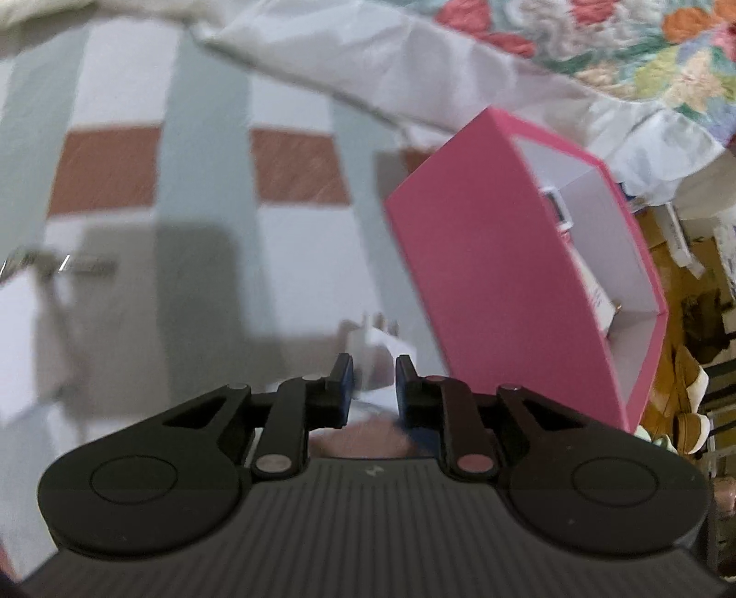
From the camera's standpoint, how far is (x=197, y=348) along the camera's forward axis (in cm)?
15.5

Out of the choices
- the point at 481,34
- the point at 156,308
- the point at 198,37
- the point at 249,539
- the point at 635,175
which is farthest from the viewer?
the point at 635,175

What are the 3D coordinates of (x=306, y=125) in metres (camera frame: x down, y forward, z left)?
(-0.121, 0.242, 0.050)

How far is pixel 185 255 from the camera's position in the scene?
167mm

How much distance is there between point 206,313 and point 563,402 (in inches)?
7.68

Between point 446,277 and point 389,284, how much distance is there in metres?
0.039

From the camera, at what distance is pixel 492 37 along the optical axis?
0.220 metres

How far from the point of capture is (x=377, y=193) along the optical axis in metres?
0.255

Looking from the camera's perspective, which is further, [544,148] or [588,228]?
[588,228]

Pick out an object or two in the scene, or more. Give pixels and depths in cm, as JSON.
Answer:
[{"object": "striped bedsheet", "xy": [207, 152], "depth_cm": 19.2}]

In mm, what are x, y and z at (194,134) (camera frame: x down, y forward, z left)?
(-99, 190, 116)

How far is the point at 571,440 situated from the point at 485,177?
0.149 metres

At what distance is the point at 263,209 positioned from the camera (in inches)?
7.92

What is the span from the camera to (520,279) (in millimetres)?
171

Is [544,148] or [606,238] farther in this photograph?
[606,238]

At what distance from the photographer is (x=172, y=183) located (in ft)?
0.572

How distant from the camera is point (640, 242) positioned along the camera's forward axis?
0.315m

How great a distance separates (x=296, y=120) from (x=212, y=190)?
0.093 metres
